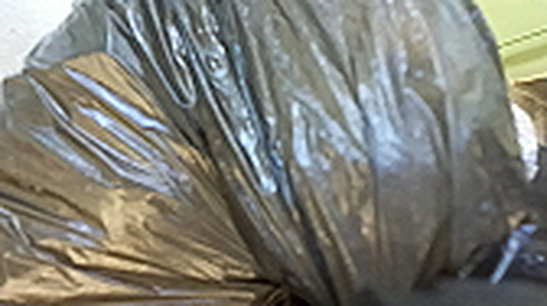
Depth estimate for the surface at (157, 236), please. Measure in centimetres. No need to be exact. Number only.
13

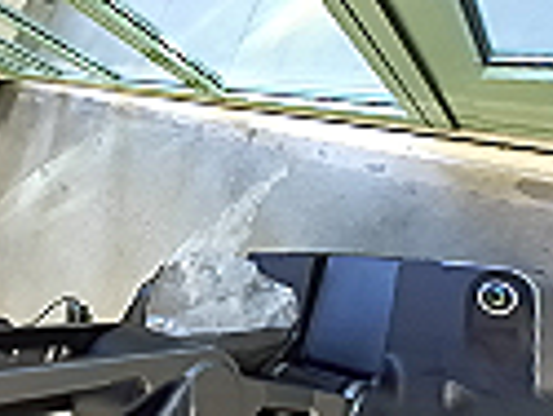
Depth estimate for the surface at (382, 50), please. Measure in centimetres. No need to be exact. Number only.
77

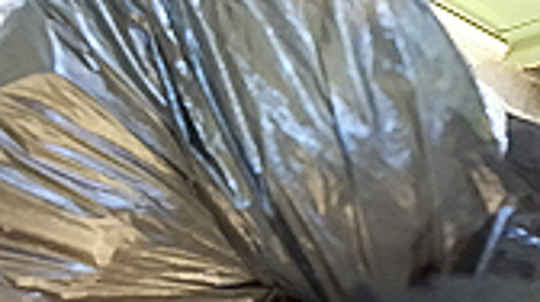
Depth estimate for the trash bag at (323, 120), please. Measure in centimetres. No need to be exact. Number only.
13

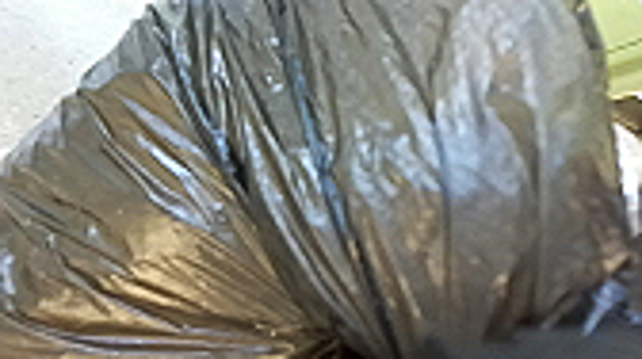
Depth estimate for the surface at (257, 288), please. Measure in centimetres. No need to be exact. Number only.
13

